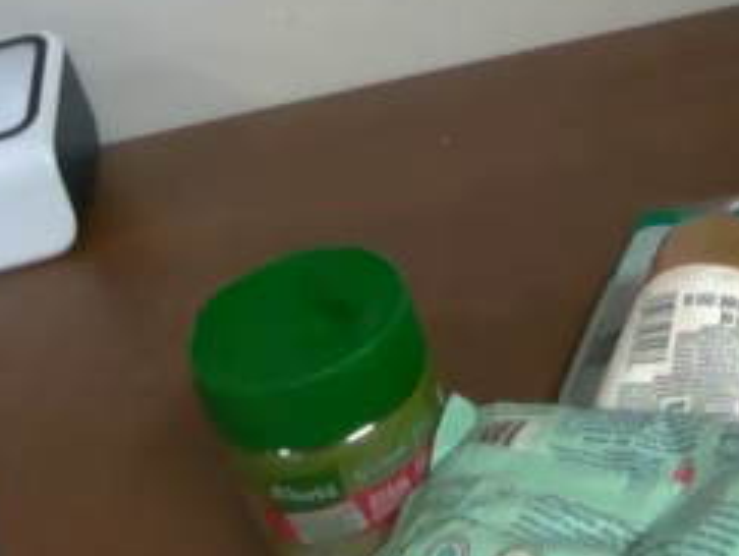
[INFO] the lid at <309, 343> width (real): 6.1 cm.
